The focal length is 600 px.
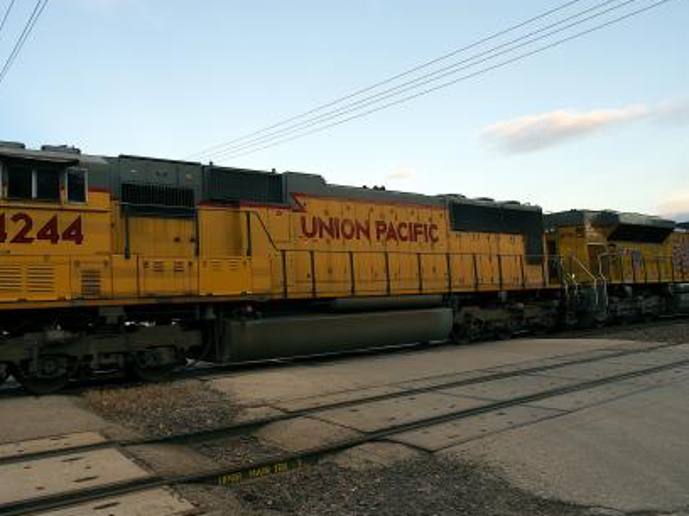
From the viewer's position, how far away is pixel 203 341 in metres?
10.1

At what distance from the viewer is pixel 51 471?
459 cm

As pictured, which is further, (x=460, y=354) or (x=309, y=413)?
(x=460, y=354)

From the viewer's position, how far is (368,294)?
1255 cm

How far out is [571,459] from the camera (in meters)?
5.11

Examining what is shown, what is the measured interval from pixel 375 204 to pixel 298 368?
4315 millimetres

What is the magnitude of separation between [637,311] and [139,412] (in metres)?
17.4

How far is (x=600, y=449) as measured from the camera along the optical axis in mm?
5393

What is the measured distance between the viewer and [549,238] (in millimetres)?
18956

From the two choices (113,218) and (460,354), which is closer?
(113,218)

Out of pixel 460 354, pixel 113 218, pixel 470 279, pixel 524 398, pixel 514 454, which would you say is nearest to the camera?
pixel 514 454

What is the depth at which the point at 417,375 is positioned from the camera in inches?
376

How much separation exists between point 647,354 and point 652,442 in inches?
251

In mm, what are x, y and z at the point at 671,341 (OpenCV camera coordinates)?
(7053, 1822, 13709)

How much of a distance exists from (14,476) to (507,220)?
13959mm

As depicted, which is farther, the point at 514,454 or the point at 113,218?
the point at 113,218

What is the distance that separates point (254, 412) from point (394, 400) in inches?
69.1

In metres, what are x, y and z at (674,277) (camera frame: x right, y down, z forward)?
(11.25, 0.67, 21.67)

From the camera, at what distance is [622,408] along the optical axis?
6.90m

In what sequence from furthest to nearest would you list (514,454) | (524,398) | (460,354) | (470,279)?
1. (470,279)
2. (460,354)
3. (524,398)
4. (514,454)

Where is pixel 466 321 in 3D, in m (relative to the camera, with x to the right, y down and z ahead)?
(2.93, 1.54, 14.87)

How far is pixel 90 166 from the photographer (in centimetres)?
862

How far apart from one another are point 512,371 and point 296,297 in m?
4.02
